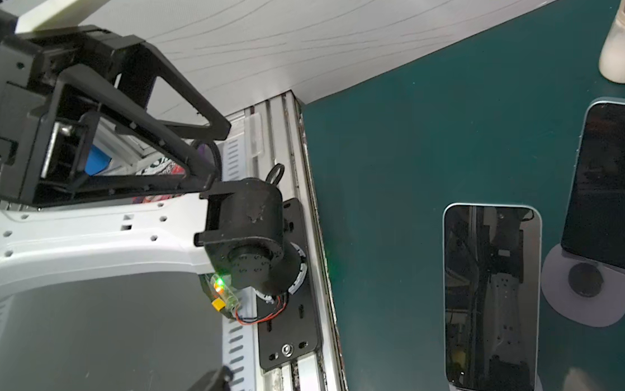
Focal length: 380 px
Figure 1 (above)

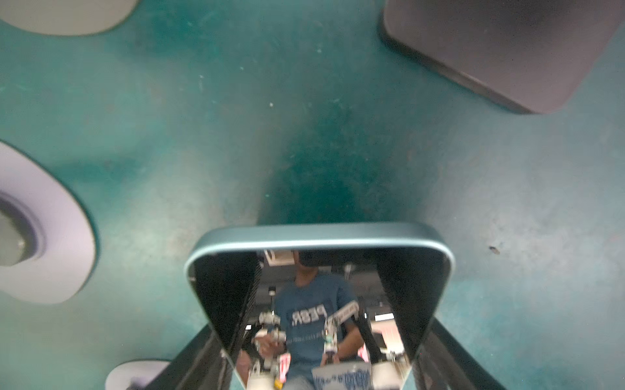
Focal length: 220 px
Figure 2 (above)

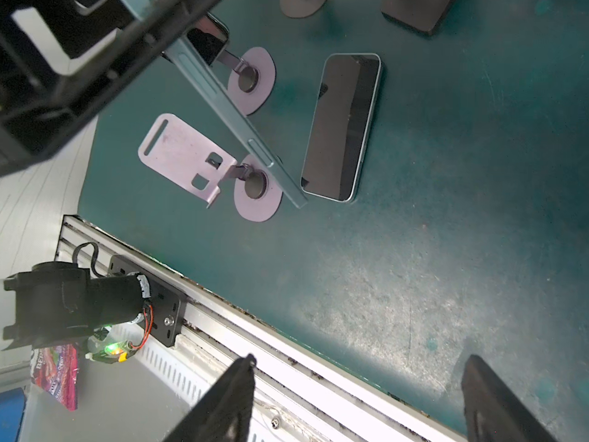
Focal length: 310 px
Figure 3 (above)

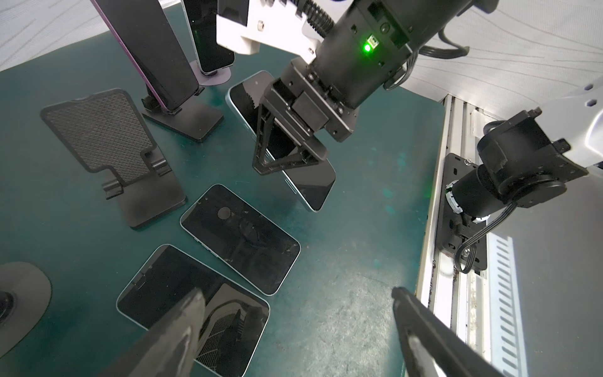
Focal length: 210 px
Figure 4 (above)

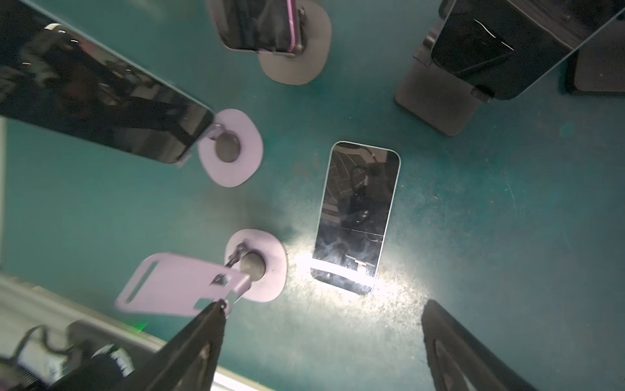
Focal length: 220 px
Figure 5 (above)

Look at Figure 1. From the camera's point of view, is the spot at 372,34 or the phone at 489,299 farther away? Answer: spot at 372,34
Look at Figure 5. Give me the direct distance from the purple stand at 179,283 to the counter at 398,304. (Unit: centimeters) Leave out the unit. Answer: 21.0
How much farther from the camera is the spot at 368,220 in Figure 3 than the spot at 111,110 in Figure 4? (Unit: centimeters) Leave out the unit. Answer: 9.5
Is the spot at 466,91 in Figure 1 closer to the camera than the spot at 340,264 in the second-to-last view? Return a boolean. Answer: false
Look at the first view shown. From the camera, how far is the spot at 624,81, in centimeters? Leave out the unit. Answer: 42.2
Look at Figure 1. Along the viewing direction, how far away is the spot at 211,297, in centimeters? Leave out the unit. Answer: 50.0
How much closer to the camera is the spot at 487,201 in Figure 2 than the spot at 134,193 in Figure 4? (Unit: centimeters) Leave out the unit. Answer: 17.9
